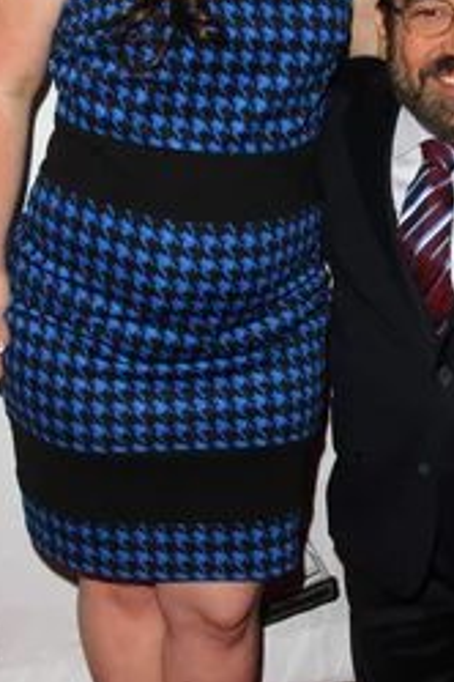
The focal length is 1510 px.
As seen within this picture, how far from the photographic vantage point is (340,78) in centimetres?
201

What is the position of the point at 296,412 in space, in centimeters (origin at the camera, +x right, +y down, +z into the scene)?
(9, 9, 202)

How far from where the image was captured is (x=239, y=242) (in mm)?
1890

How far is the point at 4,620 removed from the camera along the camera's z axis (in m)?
2.62

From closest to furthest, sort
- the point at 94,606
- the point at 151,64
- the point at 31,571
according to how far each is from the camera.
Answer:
the point at 151,64 < the point at 94,606 < the point at 31,571

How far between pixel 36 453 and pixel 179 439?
205 millimetres

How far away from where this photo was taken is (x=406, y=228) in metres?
1.88

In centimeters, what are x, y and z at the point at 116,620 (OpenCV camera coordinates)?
(-16, 40, 219)

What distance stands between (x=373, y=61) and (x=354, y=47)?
0.08 meters

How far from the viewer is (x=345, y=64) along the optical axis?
203 centimetres

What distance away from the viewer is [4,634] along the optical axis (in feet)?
8.61

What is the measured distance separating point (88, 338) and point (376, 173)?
418 mm

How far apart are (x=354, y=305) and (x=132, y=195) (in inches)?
12.5

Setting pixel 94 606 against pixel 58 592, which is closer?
pixel 94 606

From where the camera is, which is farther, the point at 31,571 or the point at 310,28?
the point at 31,571

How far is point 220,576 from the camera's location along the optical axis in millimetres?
2058

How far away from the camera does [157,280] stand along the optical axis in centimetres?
189

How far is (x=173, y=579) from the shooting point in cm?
206

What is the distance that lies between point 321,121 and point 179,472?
1.62ft

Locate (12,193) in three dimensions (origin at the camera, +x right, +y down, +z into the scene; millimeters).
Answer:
(-287, -198, 2041)

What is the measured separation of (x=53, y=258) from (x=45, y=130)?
450 millimetres

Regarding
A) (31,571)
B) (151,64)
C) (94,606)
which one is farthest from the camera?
(31,571)
